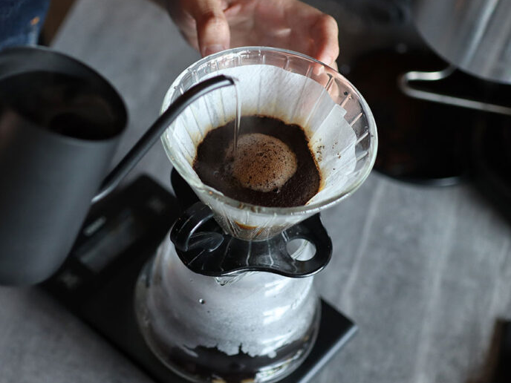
What's the z-distance of the coffee bloom foam from the camera in metres?

Estimated at 0.580 m.

Check which of the coffee grounds and point (92,115) is farther from the camera.

The more distant is the coffee grounds.

closer one? point (252,242) / point (477,332)

point (252,242)

For this image, determine the depth of point (365,301). In metres, please.

Around 0.735 m.

